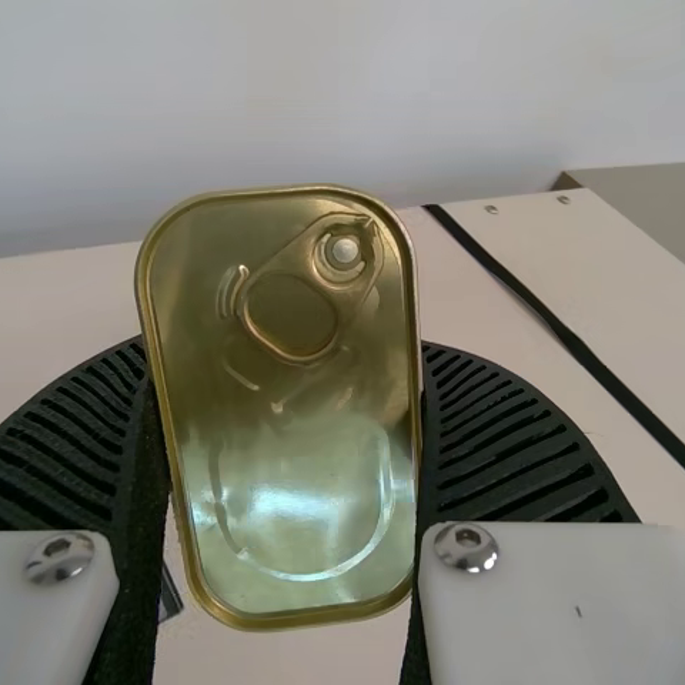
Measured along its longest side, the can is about 85 mm.
